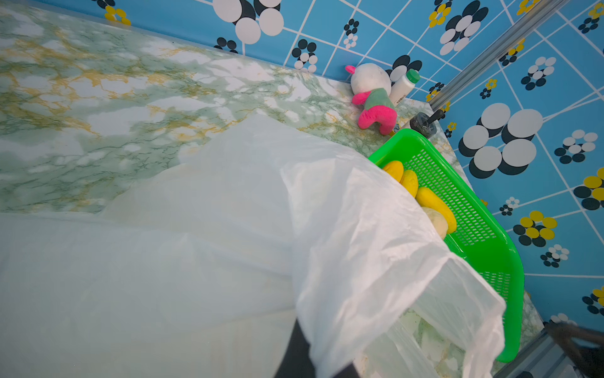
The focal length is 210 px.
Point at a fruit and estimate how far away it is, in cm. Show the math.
Location: (428, 200)
Endpoints: (418, 189), (456, 228)
Apparent size = sqrt((456 - 418)**2 + (228 - 189)**2) = 54 px
Actual size ~ 11.8 cm
Depth = focal length * actual size / apparent size = 210 * 11.8 / 54 = 45.9 cm
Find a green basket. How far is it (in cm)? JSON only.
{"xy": [481, 243], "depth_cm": 49.6}
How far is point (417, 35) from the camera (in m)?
0.579
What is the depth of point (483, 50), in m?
0.674
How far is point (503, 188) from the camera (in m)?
0.657
